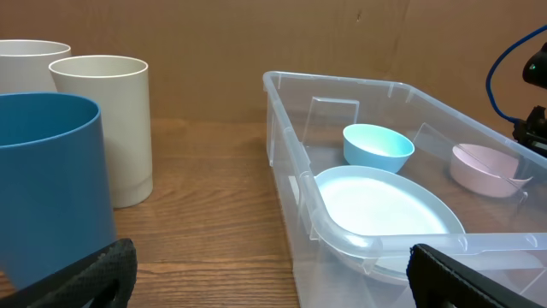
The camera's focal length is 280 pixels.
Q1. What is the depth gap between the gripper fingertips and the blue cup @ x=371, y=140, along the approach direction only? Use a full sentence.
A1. The remaining forward travel before the fingers are even with the blue cup @ x=371, y=140 is 390 millimeters.

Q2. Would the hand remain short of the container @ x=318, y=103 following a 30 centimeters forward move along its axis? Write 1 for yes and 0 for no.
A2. 1

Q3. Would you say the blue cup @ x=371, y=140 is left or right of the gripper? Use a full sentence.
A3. The lateral correction needed for the blue cup @ x=371, y=140 is to the right.

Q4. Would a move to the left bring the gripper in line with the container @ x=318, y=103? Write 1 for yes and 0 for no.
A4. 0

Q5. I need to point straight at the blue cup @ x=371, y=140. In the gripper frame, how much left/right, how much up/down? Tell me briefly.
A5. It's 174 millimeters right and 125 millimeters down.

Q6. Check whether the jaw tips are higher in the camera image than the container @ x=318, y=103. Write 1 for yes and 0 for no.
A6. 0.

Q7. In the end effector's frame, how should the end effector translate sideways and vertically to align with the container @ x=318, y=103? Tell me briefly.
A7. You'd move 79 millimeters right and 66 millimeters down.

